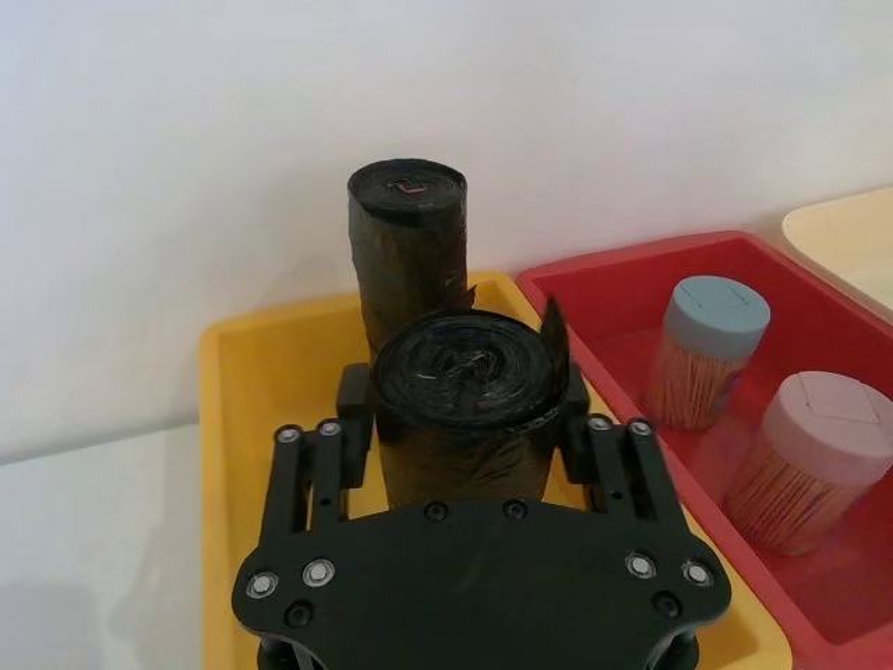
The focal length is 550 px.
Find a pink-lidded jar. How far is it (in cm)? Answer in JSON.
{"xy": [823, 450], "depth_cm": 22.1}
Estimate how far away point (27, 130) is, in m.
0.236
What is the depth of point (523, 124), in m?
0.323
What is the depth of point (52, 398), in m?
0.298
